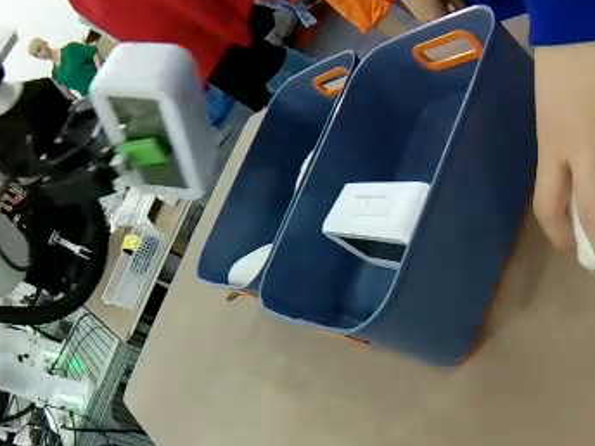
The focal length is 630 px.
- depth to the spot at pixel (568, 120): 33 centimetres
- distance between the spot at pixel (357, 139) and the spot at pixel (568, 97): 29 centimetres
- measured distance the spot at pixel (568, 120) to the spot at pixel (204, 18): 219 centimetres
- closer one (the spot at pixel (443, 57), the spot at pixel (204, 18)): The spot at pixel (443, 57)
